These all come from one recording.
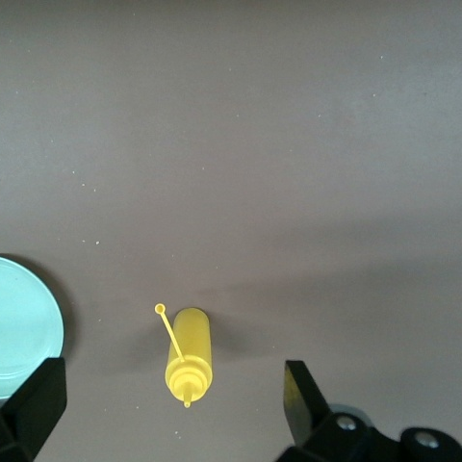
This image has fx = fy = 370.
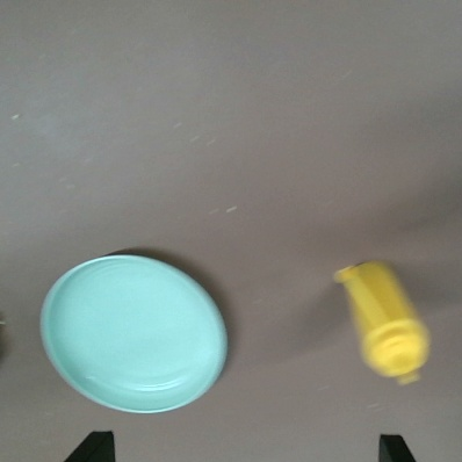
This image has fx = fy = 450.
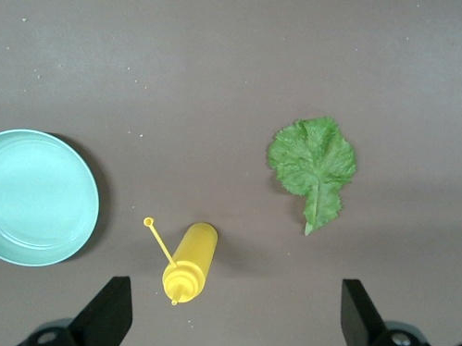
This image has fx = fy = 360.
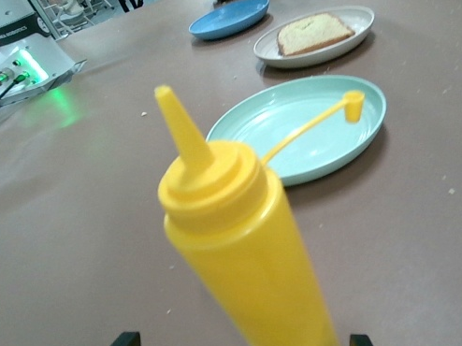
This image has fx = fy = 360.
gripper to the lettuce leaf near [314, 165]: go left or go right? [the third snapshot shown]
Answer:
right
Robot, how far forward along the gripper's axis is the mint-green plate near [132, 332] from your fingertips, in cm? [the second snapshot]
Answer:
34.9
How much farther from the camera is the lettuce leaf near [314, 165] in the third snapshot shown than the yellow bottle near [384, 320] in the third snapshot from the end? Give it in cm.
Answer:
14.4
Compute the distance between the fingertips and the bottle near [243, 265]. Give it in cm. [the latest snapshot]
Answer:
5.5
